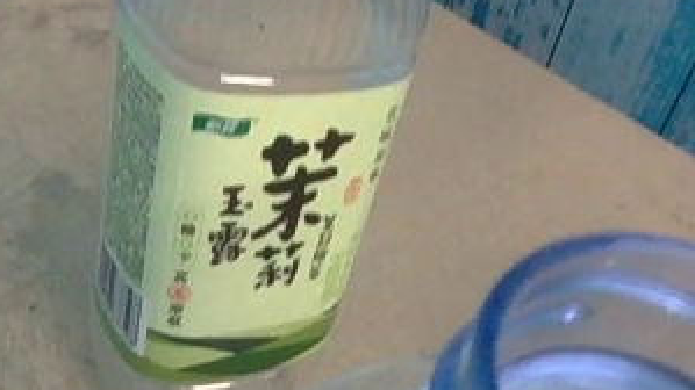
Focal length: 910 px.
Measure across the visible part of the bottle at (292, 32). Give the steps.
Physical size ~ 6.1 cm
Edge pixels: (118, 20), (417, 42)
Apparent size = sqrt((417 - 118)**2 + (42 - 20)**2) = 300 px
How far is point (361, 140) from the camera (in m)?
0.20
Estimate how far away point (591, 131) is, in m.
0.45
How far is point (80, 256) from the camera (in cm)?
29.2
